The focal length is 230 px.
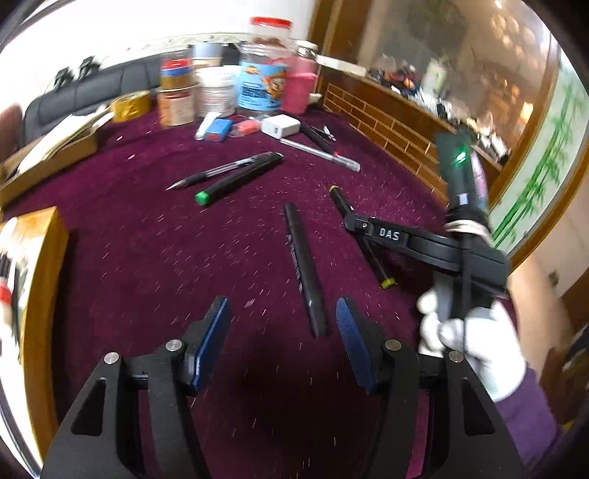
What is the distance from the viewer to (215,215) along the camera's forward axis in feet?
0.780

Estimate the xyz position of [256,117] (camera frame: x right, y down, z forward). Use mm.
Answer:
(-55, -250, 405)

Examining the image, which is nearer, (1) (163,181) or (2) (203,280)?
(2) (203,280)

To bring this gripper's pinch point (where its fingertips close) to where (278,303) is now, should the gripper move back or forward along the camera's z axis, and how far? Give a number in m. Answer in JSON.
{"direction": "forward", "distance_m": 0.055}

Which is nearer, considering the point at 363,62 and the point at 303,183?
the point at 303,183

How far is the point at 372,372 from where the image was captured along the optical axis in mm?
64

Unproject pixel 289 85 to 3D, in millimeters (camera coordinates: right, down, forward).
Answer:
(14, -342, 411)

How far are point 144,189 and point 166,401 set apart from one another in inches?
10.61

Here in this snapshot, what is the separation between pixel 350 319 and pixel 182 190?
0.243 metres

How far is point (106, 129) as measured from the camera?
0.352 m

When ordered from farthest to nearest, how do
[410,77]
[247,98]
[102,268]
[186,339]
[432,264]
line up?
[410,77] → [247,98] → [102,268] → [432,264] → [186,339]

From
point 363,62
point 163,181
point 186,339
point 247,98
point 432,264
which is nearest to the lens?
point 186,339

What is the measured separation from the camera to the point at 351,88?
0.976 metres

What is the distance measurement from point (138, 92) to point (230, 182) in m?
0.472

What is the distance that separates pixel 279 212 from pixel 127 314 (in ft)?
0.619

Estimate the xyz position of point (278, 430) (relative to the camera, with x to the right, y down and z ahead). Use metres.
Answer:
(-0.004, 0.131, 0.118)

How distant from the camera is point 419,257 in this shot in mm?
128

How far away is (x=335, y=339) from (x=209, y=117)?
0.422 m

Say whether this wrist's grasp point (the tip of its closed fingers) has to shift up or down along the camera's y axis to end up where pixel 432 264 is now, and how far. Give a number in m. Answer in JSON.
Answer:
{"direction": "up", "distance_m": 0.021}

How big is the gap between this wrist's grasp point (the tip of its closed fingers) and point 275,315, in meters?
0.054

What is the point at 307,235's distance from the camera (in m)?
0.240

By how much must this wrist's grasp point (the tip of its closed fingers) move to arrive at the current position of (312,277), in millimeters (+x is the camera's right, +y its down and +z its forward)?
(25, -4, 64)

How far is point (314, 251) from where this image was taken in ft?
0.750

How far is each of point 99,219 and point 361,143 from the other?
445 millimetres

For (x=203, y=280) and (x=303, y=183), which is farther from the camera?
(x=303, y=183)

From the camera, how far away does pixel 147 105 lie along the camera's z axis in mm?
406

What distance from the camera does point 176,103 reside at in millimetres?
325
